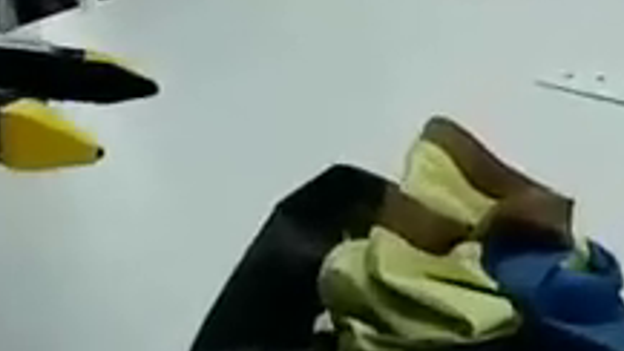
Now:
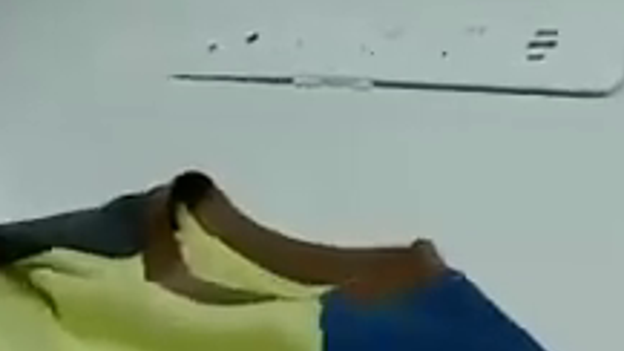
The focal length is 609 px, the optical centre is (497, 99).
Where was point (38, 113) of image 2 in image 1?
[394, 76]
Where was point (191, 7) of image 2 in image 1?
[520, 46]
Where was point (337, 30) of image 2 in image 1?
out of view
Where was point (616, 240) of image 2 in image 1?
out of view
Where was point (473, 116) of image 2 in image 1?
out of view
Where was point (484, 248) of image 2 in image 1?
out of view
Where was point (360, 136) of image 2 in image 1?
out of view
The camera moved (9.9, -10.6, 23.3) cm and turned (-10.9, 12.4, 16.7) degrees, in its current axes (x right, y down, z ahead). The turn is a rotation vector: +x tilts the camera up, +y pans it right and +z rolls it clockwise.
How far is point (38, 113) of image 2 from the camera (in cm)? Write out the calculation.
Match in image 1: (394, 76)
Lens distortion: too large to triangulate
Estimated depth ≈ 39.7 cm
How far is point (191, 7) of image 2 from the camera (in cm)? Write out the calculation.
Match in image 1: (520, 46)
Lens distortion: too large to triangulate
Estimated depth ≈ 48.0 cm
